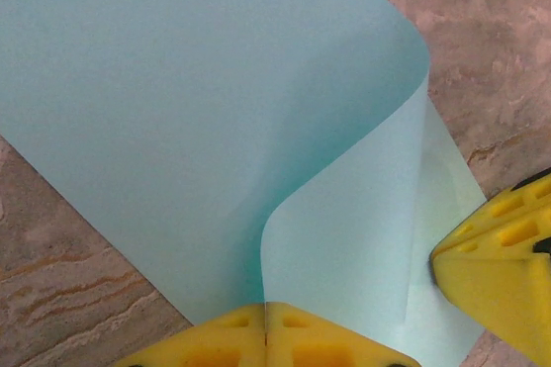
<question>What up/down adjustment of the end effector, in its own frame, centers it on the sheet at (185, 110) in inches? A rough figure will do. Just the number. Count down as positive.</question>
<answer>-2</answer>
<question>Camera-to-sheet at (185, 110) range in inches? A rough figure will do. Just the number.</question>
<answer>4</answer>
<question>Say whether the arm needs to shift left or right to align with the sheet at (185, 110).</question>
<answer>left</answer>
